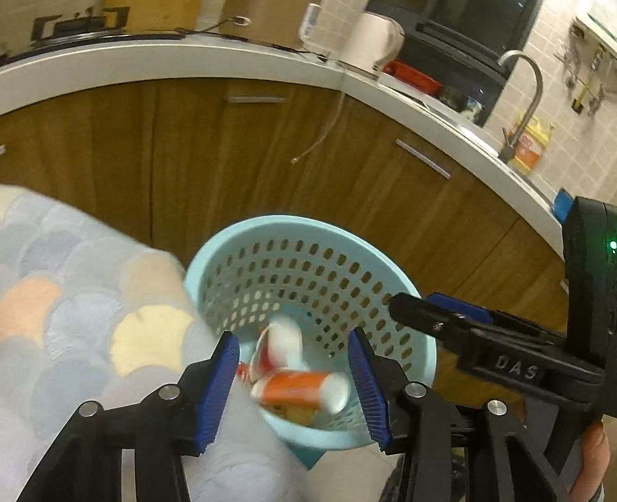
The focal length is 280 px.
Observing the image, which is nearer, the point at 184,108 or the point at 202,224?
the point at 184,108

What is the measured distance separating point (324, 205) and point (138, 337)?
68.4 centimetres

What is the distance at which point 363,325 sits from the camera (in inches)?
15.44

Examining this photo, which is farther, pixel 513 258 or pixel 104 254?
pixel 513 258

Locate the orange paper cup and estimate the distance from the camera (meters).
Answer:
(300, 386), 0.314 meters

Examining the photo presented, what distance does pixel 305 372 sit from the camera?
33.0cm

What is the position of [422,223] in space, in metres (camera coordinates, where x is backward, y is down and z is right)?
(-0.630, -0.068, 0.267)

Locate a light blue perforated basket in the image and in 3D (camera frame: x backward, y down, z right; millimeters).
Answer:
(295,225), at (-351, -32, -16)

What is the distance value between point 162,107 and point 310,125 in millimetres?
393

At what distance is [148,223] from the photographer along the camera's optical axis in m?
0.464

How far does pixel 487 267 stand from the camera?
564 millimetres

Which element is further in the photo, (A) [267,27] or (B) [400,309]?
(A) [267,27]

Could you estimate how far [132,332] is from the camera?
13.3cm

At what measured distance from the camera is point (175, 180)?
45.5cm

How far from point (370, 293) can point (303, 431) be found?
0.760ft

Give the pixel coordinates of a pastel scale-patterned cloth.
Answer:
(41,293)

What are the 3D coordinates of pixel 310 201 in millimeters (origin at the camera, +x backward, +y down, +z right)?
(-802, -141, 6)

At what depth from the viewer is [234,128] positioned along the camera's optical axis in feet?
1.581

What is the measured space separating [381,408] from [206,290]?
229 millimetres

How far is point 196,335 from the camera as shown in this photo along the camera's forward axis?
0.493ft
